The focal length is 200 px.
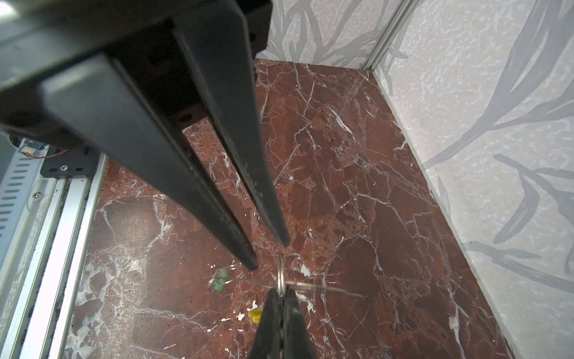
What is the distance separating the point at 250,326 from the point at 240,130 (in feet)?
1.081

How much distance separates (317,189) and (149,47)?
0.402 metres

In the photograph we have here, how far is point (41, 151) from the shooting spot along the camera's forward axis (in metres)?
0.333

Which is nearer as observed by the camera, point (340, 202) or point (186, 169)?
point (186, 169)

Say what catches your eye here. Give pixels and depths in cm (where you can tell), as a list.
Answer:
- small metal ring [281,271]
- marble table [357,186]: 47.3 cm

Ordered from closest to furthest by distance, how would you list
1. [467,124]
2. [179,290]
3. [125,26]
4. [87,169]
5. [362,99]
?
[125,26] → [179,290] → [87,169] → [467,124] → [362,99]

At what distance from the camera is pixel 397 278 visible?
1.313 feet

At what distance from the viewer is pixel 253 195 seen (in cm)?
7.5

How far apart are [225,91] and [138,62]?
0.028 m

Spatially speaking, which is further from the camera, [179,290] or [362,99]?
[362,99]

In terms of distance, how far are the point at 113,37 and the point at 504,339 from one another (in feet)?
2.152

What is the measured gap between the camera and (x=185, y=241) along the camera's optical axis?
1.092 feet

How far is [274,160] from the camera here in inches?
17.67

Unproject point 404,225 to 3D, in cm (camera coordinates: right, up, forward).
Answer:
(25.8, -9.5, 45.9)

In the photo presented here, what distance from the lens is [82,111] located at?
0.165 feet

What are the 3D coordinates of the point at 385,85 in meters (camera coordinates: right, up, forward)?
(0.329, 0.295, 0.698)

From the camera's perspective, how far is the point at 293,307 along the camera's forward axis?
77 mm

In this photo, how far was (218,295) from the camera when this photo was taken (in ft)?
1.024
